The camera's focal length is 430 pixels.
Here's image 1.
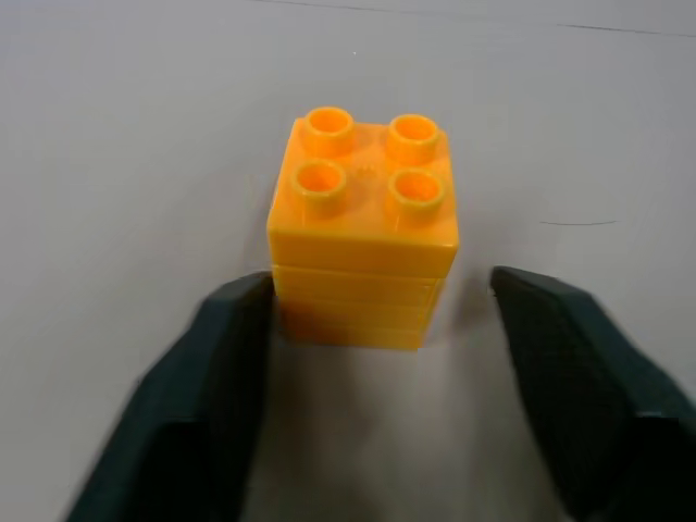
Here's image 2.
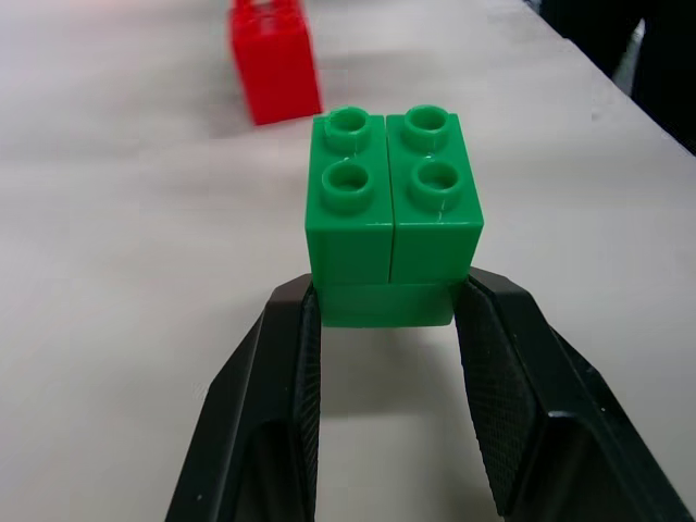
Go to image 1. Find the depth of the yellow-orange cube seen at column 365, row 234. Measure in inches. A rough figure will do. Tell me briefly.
Looks like 3in.
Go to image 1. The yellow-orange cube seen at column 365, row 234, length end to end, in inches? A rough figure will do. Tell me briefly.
Somewhere around 2in.
